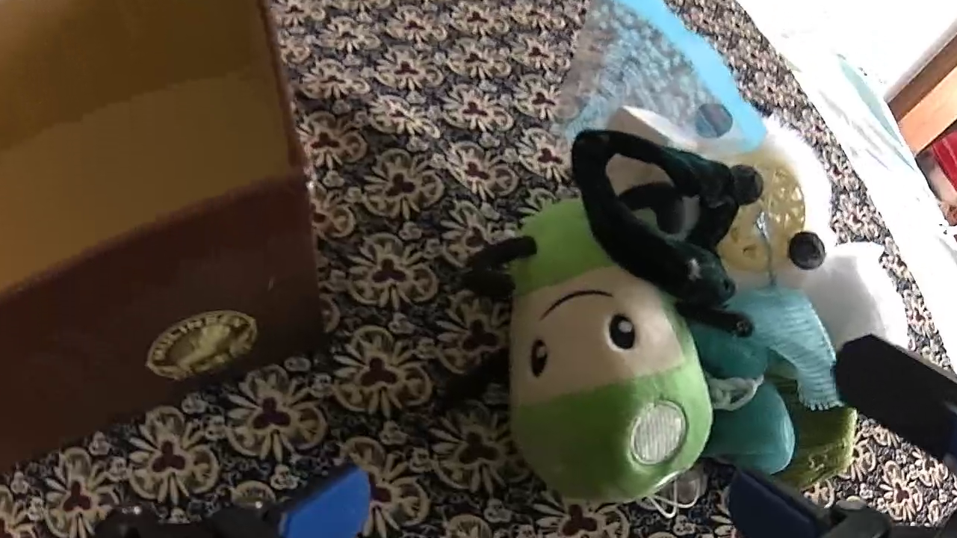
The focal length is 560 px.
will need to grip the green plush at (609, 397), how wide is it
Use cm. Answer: 7.1 centimeters
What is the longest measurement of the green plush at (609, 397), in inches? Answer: 4.9 inches
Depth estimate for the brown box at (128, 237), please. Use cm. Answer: 10.9 centimeters
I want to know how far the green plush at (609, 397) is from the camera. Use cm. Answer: 18.9 centimeters
